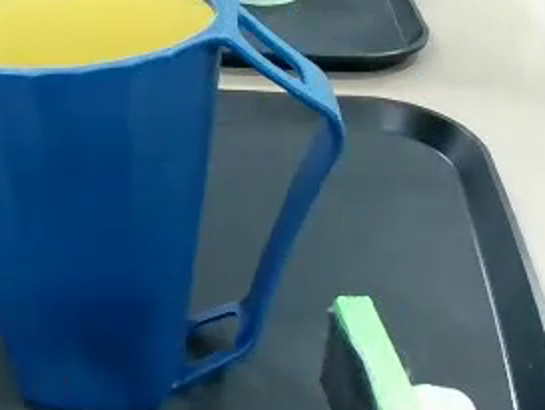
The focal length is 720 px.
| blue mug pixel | column 86, row 213 |
